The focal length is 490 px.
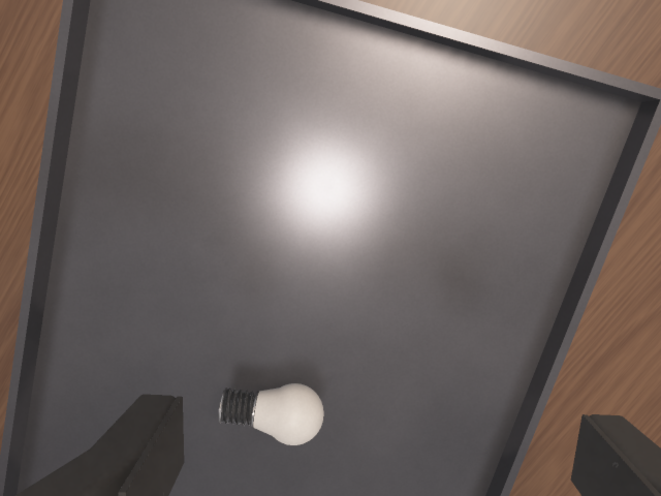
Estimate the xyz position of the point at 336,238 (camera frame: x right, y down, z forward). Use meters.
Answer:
(0.002, -0.003, 0.162)

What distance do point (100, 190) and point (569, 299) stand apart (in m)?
0.160

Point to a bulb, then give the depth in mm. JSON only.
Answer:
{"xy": [276, 411], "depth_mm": 158}

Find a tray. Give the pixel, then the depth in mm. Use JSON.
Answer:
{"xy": [313, 240], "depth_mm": 163}

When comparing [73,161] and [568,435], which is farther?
[568,435]

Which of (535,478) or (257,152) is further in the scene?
(535,478)

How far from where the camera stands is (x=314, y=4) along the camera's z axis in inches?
5.68

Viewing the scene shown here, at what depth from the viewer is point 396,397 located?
6.88 inches

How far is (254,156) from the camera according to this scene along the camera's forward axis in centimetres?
15.7

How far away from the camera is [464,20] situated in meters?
0.150

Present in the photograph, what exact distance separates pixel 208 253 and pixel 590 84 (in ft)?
0.433

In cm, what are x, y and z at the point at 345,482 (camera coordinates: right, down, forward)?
(0.6, 8.8, 18.3)

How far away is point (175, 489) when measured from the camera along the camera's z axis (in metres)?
0.185

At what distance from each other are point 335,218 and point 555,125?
2.98 inches

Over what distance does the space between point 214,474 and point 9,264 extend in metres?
0.106

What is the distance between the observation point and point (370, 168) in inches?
6.20

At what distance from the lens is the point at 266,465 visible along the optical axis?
0.596 feet

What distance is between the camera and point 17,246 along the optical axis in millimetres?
168
